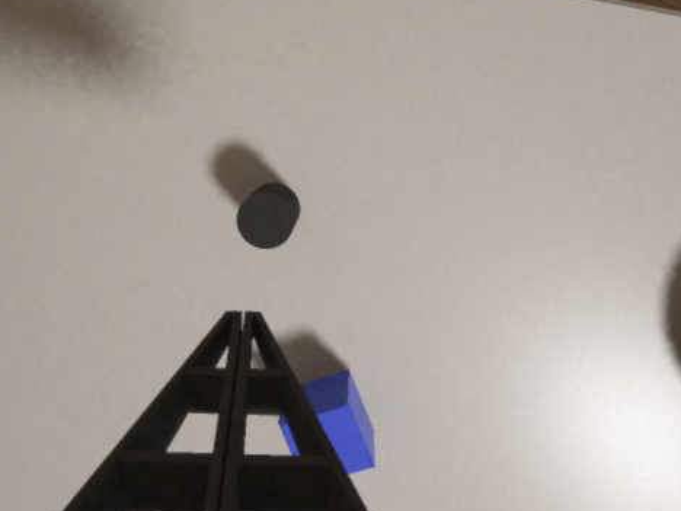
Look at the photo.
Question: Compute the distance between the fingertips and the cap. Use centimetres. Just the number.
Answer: 6.1

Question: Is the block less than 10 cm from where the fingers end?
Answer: yes

